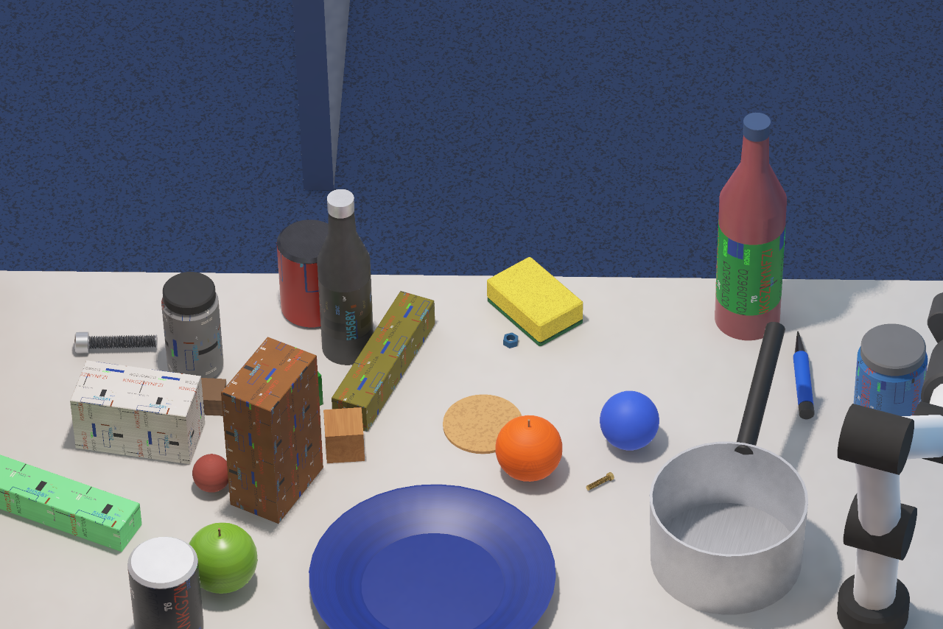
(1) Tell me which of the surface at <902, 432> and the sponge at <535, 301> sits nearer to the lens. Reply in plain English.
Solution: Checking the surface at <902, 432> against the sponge at <535, 301>, the one with less depth is the surface at <902, 432>.
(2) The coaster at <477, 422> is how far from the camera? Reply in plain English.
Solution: From the viewpoint of this photo, the coaster at <477, 422> is 4.31 m away.
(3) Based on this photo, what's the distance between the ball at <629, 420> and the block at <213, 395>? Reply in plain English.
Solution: The block at <213, 395> lies at a distance from the ball at <629, 420> of about 0.48 m.
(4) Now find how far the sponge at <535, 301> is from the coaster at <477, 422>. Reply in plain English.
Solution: Straight-line distance, the coaster at <477, 422> to the sponge at <535, 301>: 0.18 m.
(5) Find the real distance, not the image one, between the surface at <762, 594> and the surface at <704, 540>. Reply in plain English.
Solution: Going straight from the surface at <762, 594> to the surface at <704, 540> covers 0.12 m.
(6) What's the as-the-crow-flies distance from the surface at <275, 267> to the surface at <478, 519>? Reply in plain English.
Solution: Between the surface at <275, 267> and the surface at <478, 519>, the distance is 1.62 m.
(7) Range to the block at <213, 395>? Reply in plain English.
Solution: The camera sees the block at <213, 395> at a depth of 4.32 m.
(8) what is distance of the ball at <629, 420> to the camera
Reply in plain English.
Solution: The ball at <629, 420> is at a depth of 4.23 m.
